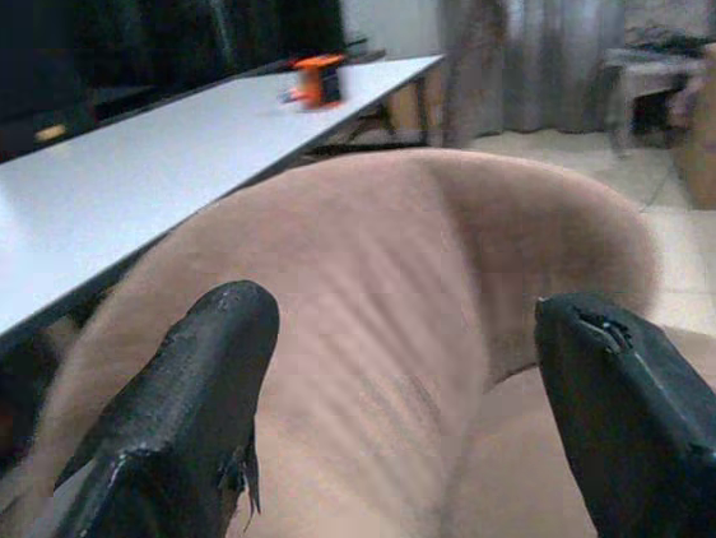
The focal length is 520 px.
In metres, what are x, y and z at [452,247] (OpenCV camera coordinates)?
(0.126, -0.027, 0.694)

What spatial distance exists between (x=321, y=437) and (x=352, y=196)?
310 mm

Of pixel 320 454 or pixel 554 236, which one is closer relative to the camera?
pixel 320 454

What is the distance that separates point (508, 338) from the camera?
2.459 feet

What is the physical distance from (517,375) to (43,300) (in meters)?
0.62

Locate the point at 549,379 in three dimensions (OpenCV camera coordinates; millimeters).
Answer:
(35, 20, 94)

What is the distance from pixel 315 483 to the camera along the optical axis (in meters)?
0.35

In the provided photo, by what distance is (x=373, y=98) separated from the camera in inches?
39.84

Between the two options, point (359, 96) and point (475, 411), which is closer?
point (475, 411)

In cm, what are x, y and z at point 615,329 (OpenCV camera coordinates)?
(3.8, 0.9, 7.6)

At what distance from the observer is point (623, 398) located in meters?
0.07

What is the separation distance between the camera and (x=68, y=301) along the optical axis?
46.2cm

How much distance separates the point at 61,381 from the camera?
37.6cm

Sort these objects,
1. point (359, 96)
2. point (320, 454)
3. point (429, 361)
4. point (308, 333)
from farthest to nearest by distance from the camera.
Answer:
point (359, 96), point (429, 361), point (308, 333), point (320, 454)

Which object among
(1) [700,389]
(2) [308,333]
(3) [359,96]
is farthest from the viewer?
(3) [359,96]

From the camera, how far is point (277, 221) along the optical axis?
54.5cm

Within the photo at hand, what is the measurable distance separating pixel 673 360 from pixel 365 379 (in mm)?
443

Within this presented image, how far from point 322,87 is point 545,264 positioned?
54.3 centimetres

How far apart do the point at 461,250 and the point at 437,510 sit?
1.056 ft

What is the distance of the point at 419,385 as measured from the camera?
0.58 m

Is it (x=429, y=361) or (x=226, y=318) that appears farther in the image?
(x=429, y=361)

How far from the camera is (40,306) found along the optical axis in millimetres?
446
